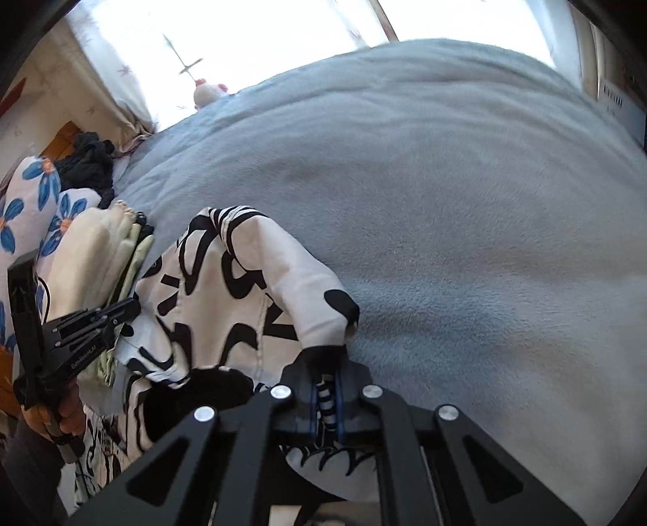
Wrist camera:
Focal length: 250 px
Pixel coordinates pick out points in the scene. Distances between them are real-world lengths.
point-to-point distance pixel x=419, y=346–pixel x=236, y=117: 55.7 centimetres.
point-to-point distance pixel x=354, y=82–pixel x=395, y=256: 39.0 centimetres.
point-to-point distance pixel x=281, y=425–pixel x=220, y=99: 97.7 centimetres.
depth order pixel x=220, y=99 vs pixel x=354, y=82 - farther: Pixel x=220, y=99.
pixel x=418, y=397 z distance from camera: 13.1 centimetres.
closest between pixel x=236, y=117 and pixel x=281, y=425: Pixel x=281, y=425.
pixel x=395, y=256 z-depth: 17.9 centimetres.
